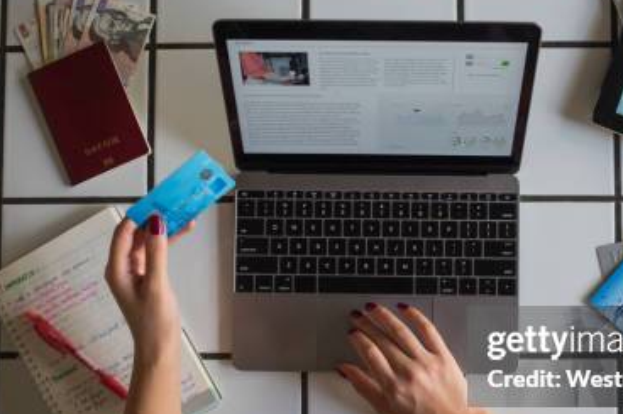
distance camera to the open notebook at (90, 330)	784 mm.
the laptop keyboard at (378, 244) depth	775 mm.
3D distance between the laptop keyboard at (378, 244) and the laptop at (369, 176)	65 mm.
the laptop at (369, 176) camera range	782 mm.
